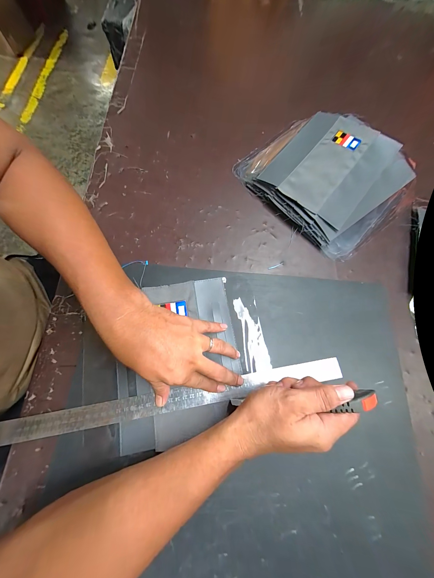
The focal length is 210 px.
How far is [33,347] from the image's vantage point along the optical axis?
32.4 cm

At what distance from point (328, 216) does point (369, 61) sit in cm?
56.6

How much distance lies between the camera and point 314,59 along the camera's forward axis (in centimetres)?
77.3

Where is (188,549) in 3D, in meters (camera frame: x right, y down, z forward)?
(-0.034, 0.303, 0.242)

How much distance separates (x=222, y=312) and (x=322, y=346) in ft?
0.53

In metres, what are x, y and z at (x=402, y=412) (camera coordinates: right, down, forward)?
(0.264, 0.176, 0.297)

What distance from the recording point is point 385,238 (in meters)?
0.39

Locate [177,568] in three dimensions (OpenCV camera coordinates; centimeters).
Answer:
(-4.5, 31.7, 23.6)

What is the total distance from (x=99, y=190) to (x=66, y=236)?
8.16 inches

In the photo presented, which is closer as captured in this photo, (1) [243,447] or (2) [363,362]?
(1) [243,447]

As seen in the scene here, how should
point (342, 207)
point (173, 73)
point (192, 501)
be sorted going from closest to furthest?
1. point (192, 501)
2. point (342, 207)
3. point (173, 73)

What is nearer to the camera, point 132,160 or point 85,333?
point 85,333

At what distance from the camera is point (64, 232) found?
242 mm

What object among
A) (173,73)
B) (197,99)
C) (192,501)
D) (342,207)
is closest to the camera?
(192,501)

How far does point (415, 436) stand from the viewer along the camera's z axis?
289mm

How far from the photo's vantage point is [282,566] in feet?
0.79

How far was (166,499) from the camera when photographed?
196 millimetres

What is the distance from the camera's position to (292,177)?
380 millimetres

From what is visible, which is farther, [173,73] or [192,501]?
[173,73]

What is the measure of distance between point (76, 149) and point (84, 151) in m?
0.06

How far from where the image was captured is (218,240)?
0.37m

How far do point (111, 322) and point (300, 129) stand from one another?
0.52m

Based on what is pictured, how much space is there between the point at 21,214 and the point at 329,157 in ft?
1.60
